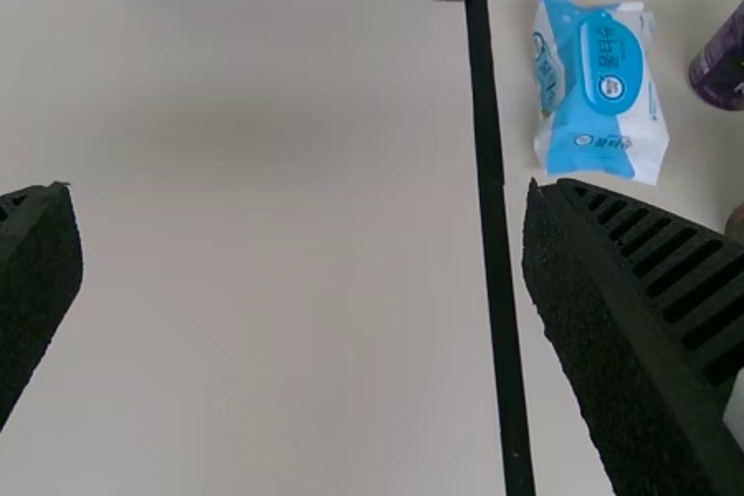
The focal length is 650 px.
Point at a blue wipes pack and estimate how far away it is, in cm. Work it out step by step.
Location: (602, 124)
Endpoints: (598, 6), (601, 171)
Apparent span = sqrt((601 - 598)^2 + (171 - 6)^2) = 165 px
Real span ≈ 12.1 cm
Depth = focal length * real span / apparent span = 650 * 12.1 / 165 = 47.7 cm
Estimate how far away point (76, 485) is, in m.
0.386
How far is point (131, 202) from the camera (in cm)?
46.2
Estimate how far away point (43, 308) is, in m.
0.099
